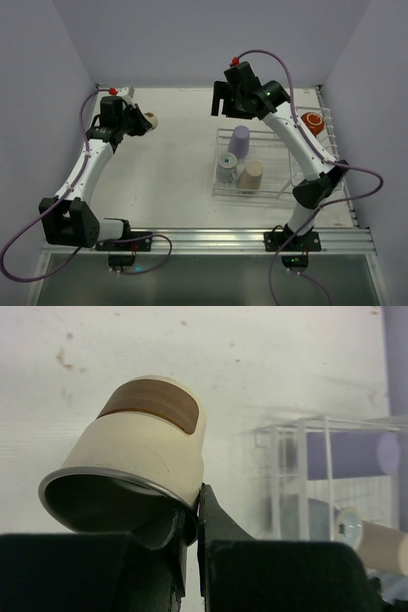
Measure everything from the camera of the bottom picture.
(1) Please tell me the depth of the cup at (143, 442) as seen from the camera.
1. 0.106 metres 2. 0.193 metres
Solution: 1. 0.106 metres
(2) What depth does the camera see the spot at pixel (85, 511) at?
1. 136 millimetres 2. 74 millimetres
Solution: 1. 136 millimetres
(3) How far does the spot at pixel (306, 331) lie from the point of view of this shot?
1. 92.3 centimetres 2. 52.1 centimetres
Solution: 2. 52.1 centimetres
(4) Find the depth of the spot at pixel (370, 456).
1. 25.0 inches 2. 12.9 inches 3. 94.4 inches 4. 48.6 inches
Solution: 2. 12.9 inches
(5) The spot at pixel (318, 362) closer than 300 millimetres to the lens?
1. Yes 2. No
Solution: 2. No
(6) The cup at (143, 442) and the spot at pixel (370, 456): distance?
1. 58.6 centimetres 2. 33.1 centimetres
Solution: 2. 33.1 centimetres
